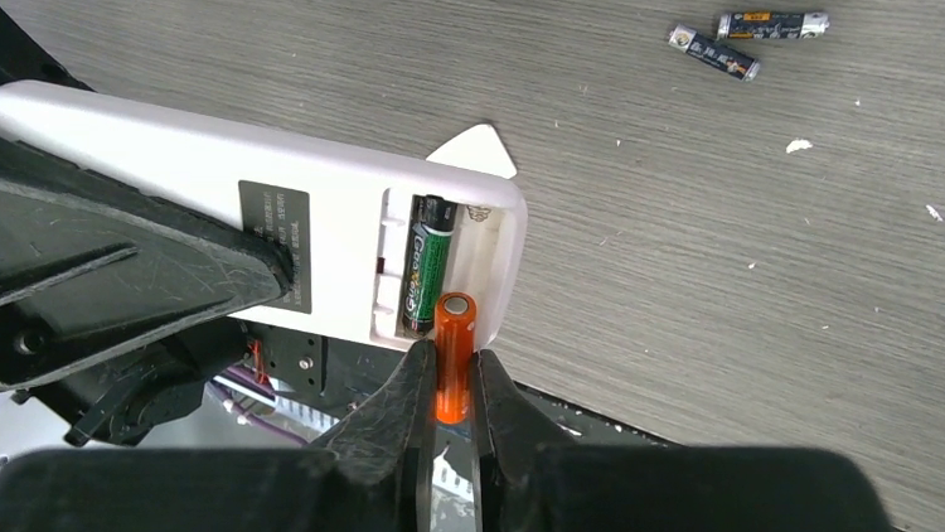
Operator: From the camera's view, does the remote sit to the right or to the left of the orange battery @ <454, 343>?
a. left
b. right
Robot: a. left
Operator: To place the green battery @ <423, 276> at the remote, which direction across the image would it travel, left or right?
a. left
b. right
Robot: a. left
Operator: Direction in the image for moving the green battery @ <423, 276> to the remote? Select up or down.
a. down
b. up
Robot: b. up
